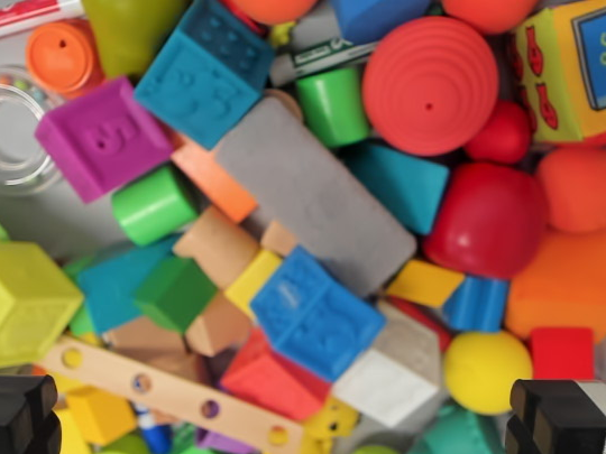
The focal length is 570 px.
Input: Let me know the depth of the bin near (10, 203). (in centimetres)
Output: 41.9 cm
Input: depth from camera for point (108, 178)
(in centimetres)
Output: 34.7 cm
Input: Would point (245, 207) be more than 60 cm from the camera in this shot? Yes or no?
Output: No
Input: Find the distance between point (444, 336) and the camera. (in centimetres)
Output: 42.2 cm
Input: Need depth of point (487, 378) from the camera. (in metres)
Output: 0.389 m
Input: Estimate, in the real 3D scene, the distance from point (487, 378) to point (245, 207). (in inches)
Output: 8.0 in
